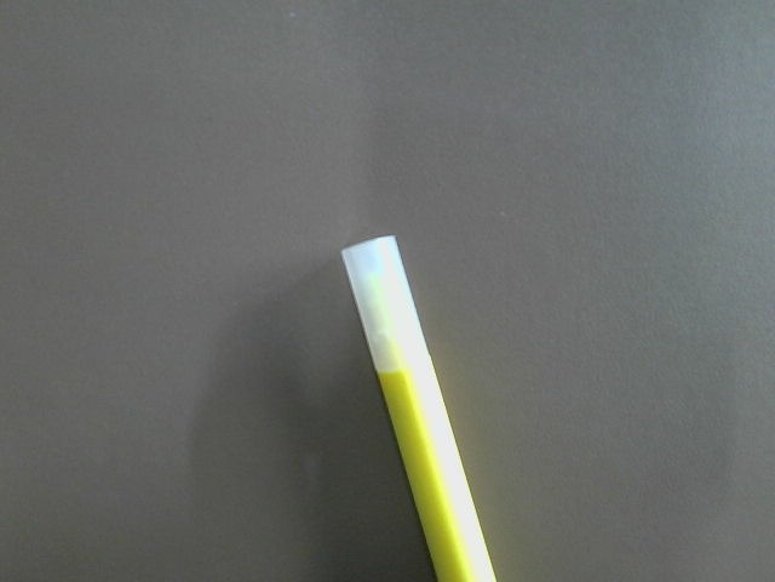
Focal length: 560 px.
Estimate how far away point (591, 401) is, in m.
0.16
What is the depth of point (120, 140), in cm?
16.1
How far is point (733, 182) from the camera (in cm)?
16.4
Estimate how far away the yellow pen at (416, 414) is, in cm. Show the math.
Real span ≈ 1.5 cm
Endpoints: (392, 422), (444, 407)
Apparent span = √((444 − 392)² + (422 − 407)²) = 54 px
Distance = focal length × real span / apparent span = 560 × 1.5 / 54 = 15.6 cm
